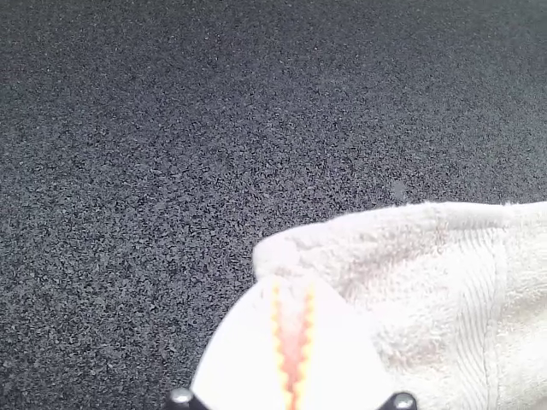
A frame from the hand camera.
The spot at (x=285, y=149) has a depth from the camera of 280 millimetres.
The spot at (x=430, y=92) has a depth from the camera of 351 millimetres.
The spot at (x=82, y=307) has a depth from the camera of 199 millimetres.
The spot at (x=18, y=79) has a depth from the camera of 252 millimetres.
The spot at (x=83, y=120) has a depth from the camera of 251 millimetres.
The spot at (x=145, y=341) has a depth from the camera of 201 millimetres.
A straight line from the spot at (x=18, y=79) to the spot at (x=145, y=341) would be 198 millimetres long.
